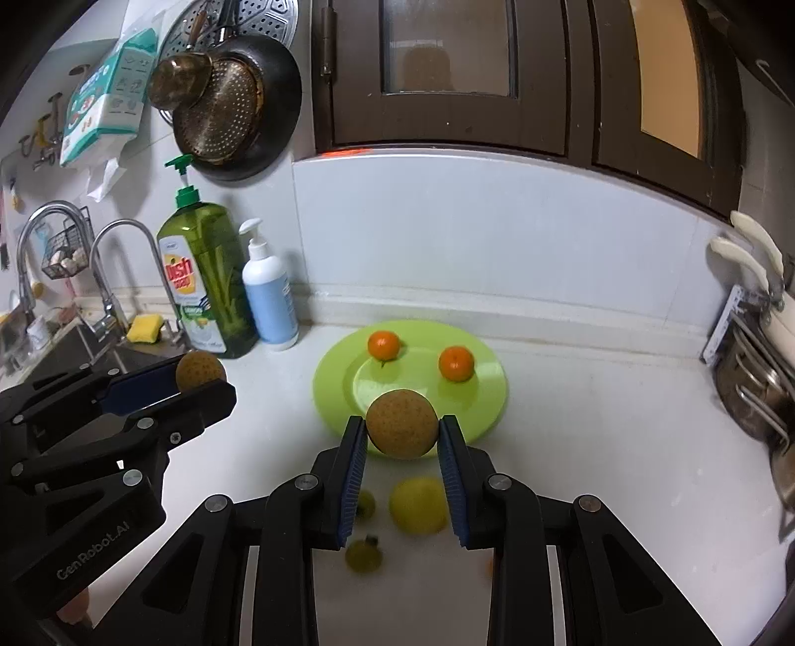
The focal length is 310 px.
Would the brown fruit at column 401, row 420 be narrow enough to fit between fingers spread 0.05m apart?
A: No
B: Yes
B: Yes
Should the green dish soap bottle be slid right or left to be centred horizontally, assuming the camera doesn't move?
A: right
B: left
A: right
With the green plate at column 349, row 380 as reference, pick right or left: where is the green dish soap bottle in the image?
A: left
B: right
A: left
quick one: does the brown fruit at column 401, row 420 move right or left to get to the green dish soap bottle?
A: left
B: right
A: left
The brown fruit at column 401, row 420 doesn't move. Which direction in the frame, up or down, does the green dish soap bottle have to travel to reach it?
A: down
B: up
A: down
